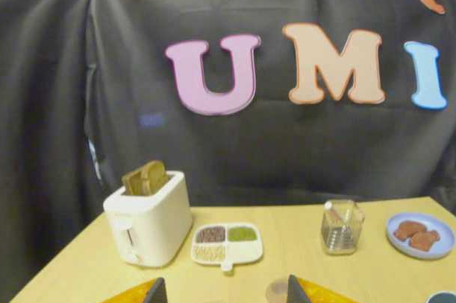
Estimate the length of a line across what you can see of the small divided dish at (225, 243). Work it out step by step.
Physical size: about 14.9 cm
Edge pixels: (191, 248), (262, 248)
Size in the image = 262 - 191 = 71 px
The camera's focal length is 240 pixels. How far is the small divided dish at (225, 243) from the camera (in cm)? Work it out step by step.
Distance from the camera = focal length * physical size / size in the image = 240 * 14.9 / 71 = 50.4 cm
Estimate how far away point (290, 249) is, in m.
0.497
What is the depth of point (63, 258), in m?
0.456
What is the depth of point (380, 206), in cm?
64.5
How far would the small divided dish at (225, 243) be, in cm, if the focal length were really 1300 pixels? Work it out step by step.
Distance from the camera = focal length * physical size / size in the image = 1300 * 14.9 / 71 = 272.8 cm
